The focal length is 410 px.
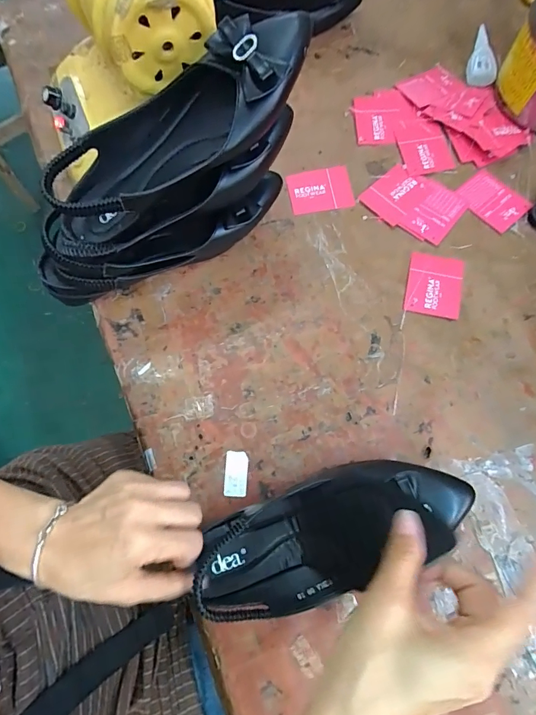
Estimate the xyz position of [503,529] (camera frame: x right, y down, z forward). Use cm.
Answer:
(20.9, 15.3, 36.2)

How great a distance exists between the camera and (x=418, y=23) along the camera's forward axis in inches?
21.48

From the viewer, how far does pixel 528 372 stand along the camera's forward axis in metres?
0.406

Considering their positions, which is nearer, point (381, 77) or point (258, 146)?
point (258, 146)

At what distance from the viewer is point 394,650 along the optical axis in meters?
0.206

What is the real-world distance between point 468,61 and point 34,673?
0.770 m

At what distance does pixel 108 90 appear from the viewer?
43.3cm

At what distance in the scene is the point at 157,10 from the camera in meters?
0.320

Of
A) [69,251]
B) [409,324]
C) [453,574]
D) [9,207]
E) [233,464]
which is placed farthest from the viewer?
[9,207]

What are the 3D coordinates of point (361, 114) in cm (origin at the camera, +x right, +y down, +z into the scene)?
(11.6, -30.1, 50.4)

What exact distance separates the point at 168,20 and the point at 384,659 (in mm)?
464

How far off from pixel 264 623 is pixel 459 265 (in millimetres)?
397

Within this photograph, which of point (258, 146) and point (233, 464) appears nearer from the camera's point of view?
point (258, 146)

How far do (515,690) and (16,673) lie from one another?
0.380 metres

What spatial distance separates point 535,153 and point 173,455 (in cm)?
53.1

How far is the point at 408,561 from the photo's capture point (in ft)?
0.782

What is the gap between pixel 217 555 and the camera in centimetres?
34.2

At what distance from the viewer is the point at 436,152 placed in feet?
1.578

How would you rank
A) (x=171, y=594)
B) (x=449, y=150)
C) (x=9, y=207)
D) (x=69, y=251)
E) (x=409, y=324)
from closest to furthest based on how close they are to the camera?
1. (x=171, y=594)
2. (x=69, y=251)
3. (x=409, y=324)
4. (x=449, y=150)
5. (x=9, y=207)

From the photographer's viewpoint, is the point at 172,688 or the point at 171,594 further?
the point at 172,688

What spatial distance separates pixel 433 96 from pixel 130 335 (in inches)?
18.29

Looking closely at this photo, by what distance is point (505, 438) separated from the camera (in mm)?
386

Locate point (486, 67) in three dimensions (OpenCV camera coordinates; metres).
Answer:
(0.270, -0.359, 0.504)
